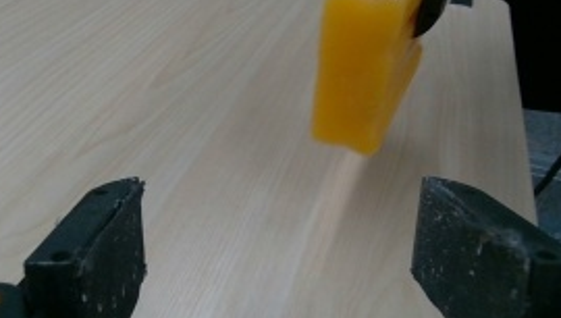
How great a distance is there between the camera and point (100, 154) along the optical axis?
0.884 feet

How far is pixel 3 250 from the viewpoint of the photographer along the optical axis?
0.688ft

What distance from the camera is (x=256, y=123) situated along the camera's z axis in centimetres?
30.7

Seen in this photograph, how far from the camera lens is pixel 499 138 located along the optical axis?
0.309m

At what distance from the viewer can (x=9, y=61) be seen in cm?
34.8

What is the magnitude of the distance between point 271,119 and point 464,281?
0.777 feet

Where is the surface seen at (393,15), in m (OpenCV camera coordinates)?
(0.039, -0.050, 0.163)

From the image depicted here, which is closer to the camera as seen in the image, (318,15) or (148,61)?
(148,61)

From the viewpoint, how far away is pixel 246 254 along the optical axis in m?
0.221

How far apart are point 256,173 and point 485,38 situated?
284 mm

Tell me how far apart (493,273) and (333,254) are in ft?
0.499

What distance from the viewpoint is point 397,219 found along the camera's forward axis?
0.810 ft

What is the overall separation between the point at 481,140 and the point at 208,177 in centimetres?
18.0

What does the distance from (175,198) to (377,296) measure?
4.60 inches

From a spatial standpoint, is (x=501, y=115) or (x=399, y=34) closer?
(x=399, y=34)

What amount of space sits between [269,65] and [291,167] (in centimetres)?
12.7

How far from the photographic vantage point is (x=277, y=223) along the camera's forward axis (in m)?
0.239

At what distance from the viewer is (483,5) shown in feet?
1.633

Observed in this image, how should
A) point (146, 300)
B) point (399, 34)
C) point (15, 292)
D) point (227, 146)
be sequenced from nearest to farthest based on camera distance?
point (15, 292), point (399, 34), point (146, 300), point (227, 146)

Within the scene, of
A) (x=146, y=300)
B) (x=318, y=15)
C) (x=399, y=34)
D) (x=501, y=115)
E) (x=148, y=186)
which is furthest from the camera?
(x=318, y=15)

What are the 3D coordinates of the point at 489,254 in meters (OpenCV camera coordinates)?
(0.035, 0.016, 0.078)

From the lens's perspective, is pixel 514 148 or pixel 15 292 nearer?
pixel 15 292

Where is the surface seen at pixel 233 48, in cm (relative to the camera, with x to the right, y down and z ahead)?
(-4.1, -9.4, 38.8)
